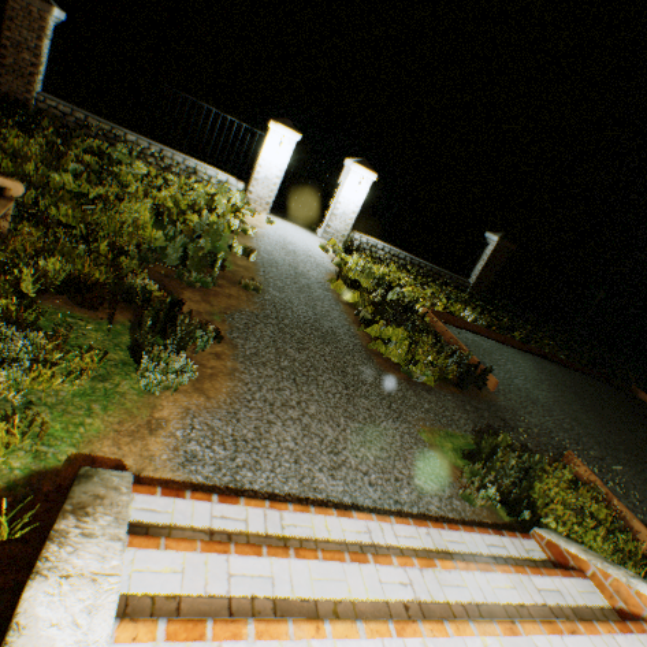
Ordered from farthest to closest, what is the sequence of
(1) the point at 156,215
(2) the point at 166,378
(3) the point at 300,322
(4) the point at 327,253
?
(4) the point at 327,253, (1) the point at 156,215, (3) the point at 300,322, (2) the point at 166,378

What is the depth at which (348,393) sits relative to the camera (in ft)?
16.1

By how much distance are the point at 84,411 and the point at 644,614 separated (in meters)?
4.02

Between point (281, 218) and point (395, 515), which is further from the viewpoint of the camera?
point (281, 218)

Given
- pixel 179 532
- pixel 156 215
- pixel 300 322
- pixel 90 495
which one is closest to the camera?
pixel 90 495

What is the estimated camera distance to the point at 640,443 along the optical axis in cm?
757

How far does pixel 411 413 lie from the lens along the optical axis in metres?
5.20

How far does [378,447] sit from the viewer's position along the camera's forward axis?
4.13 metres

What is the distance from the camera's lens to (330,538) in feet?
8.94

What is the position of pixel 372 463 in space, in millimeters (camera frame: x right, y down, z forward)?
(460, 1264, 3903)

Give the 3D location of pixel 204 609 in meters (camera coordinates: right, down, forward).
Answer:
(-0.49, 1.20, 1.86)

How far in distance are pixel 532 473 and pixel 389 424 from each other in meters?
1.53

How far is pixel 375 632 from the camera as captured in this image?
1.83 m

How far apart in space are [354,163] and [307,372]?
9.01 m

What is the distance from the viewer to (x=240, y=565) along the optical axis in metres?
2.10

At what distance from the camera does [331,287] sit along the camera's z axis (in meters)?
8.75

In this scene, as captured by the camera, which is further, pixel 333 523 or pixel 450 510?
pixel 450 510

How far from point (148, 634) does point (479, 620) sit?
1.54 metres

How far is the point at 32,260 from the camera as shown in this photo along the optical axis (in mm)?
4472

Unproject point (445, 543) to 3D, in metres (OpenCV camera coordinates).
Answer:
(0.90, 1.61, 3.08)

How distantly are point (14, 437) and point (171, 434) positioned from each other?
913 millimetres

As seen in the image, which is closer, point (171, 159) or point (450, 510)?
point (450, 510)

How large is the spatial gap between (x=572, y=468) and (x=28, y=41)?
43.3 ft
